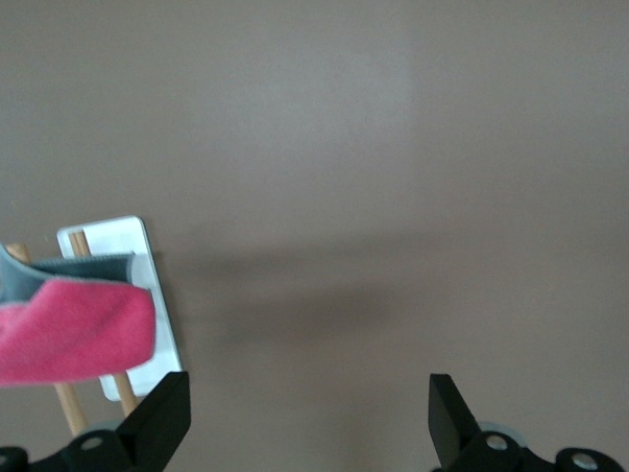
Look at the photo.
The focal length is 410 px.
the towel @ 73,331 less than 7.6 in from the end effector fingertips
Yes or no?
No
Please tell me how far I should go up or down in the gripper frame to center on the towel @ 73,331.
Down: 2.4 in
